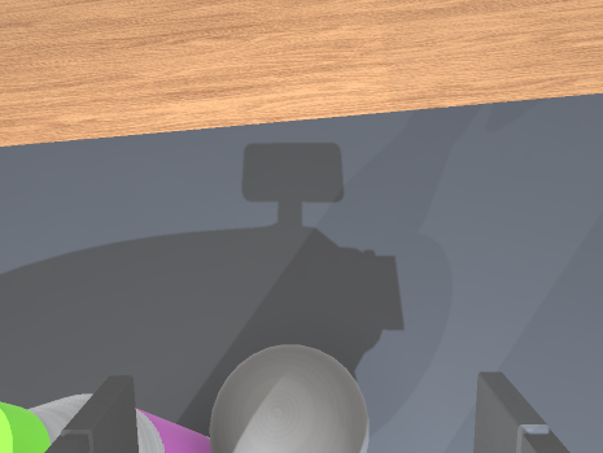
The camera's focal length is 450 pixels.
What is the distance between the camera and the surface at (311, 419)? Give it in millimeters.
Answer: 163 millimeters.
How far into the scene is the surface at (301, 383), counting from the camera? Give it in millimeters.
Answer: Depth: 170 millimeters.
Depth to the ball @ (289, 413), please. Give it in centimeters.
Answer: 16.3 centimeters.
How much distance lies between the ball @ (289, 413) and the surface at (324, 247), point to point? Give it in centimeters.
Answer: Somewhere around 12.2 centimeters.
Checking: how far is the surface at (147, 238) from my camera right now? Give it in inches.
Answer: It's about 11.4 inches away.
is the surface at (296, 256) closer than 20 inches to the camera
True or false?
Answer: True
